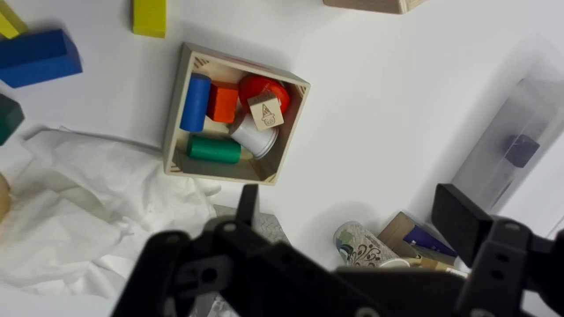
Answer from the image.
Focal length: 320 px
| the green cylinder at x=206, y=149 estimated length (centimeters) | 6.5 |
| the green cylinder at x=206, y=149 est. width (centimeters) | 2.6 |
| distance camera to the box at x=259, y=173 (centimeters) | 41.4 |
